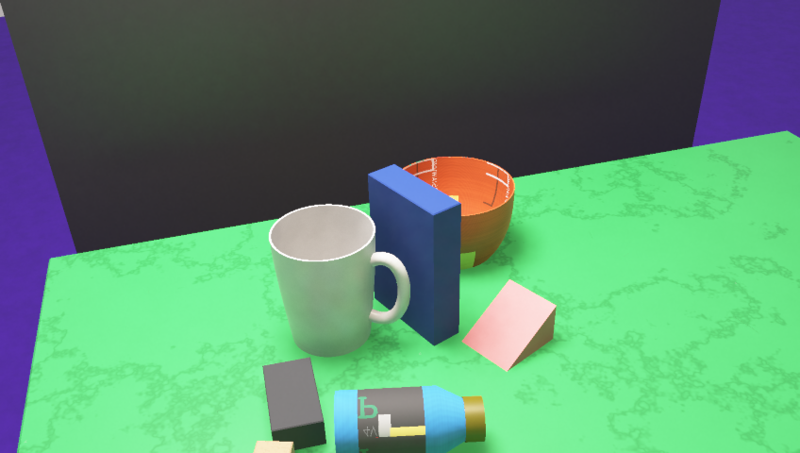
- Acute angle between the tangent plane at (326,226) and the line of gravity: 3 deg
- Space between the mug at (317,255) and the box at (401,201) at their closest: 0.011 meters
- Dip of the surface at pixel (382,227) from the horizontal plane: 90 deg
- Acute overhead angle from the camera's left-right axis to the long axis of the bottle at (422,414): 2 deg
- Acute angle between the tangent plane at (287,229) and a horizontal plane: 88 deg
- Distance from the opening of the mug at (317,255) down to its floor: 0.091 meters
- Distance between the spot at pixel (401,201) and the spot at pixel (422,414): 0.163 meters
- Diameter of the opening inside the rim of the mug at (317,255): 0.078 meters
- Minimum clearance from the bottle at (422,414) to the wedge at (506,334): 0.064 meters
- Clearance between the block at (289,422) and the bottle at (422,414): 0.009 meters
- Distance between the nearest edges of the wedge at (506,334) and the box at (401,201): 0.008 meters
